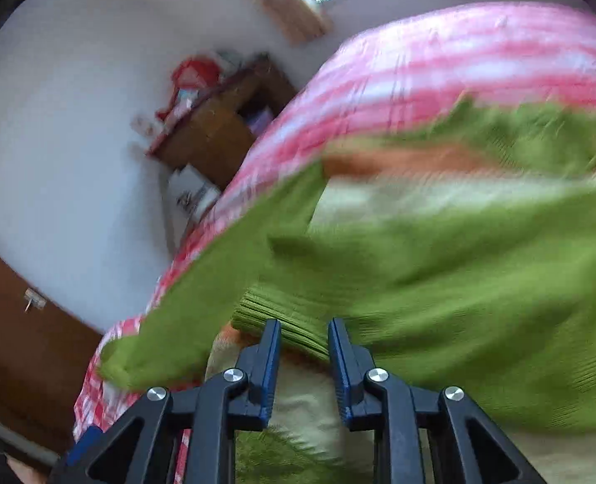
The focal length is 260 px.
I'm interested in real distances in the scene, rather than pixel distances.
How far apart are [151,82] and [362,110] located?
2.19 meters

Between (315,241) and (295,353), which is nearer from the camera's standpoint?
(295,353)

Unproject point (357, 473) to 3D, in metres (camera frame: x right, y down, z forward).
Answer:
(0.027, 0.106, 0.079)

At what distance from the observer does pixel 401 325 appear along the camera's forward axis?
107 millimetres

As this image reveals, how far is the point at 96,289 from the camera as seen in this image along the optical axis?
1.25 meters

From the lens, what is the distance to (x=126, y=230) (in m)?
1.46

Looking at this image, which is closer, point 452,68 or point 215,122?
point 452,68

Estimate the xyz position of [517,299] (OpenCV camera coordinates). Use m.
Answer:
(0.100, 0.024, 0.082)

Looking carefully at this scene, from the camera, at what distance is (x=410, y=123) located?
0.22 metres

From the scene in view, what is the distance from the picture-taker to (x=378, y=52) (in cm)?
51.3

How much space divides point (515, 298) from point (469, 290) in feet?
0.08

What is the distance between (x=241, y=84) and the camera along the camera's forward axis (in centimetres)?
159.0

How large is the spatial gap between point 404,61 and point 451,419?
0.53 metres

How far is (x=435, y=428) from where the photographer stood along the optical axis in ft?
0.19

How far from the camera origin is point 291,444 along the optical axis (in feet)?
0.35

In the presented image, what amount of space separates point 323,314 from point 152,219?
183.2cm

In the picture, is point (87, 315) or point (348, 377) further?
point (87, 315)

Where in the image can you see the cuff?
(286, 321)
